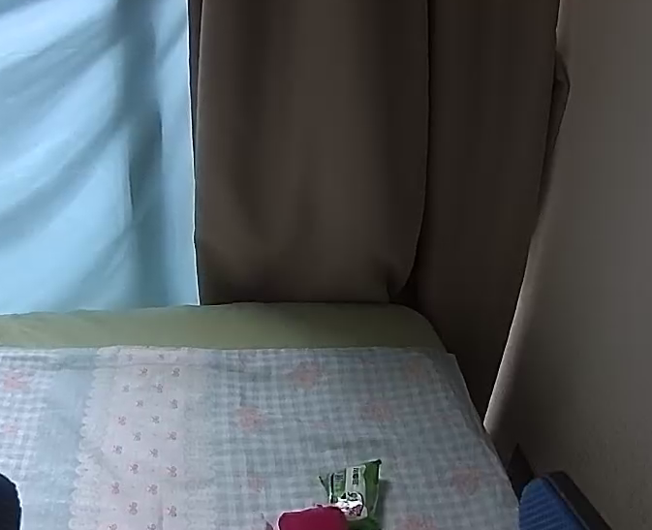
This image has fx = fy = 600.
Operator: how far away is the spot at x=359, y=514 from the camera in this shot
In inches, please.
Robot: 24.0 in
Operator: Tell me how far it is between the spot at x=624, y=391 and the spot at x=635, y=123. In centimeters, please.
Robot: 34.8 cm
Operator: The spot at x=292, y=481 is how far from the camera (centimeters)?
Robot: 69.4 cm
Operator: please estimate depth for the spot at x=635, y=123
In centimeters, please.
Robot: 67.7 cm
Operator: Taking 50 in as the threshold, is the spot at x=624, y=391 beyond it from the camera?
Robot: no
